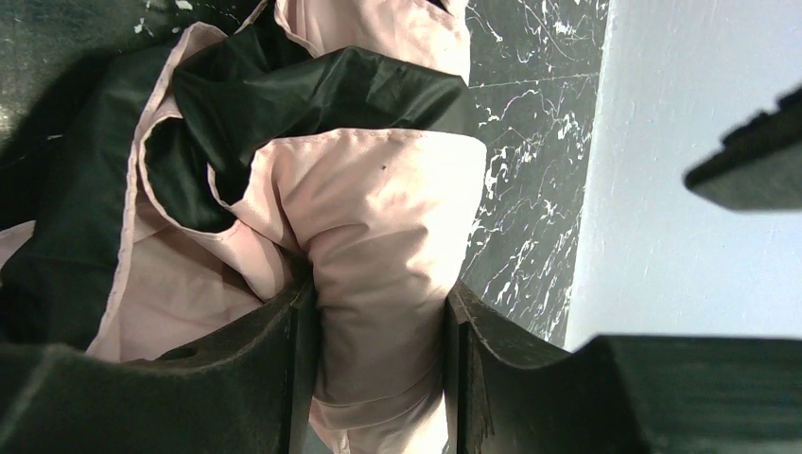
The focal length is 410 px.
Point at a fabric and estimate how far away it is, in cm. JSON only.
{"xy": [271, 146], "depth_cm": 9.7}
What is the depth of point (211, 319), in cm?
11.0
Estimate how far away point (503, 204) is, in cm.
32.4
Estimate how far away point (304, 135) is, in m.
0.096
